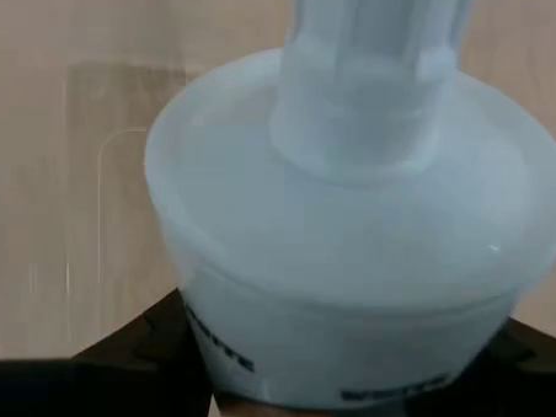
[request] Check: pixel (x=219, y=380) nearer than 15 cm to camera? Return a boolean.
[reply] true
[request] please estimate depth for pixel (x=6, y=131)
In cm, please. Roughly is fine. Leave out the unit.
[reply] 15
[request] From the camera, how far is pixel (x=491, y=132) (cm)? Roughly is fine. Leave out the unit.
[reply] 6
[request] In this picture, how far from the camera is pixel (x=83, y=198) (cm)? Roughly is fine. Leave out the unit.
[reply] 16
[request] Camera-to-pixel (x=122, y=14) range (cm)? Roughly is fine. Leave out the unit.
[reply] 15
[request] Range to pixel (x=73, y=220) (cm)? Roughly is fine. Leave out the unit.
[reply] 16
[request] Could you tell me how far apart pixel (x=95, y=314) and pixel (x=122, y=14) really are (cm)? Roughly is fine. Leave out the unit.
[reply] 13
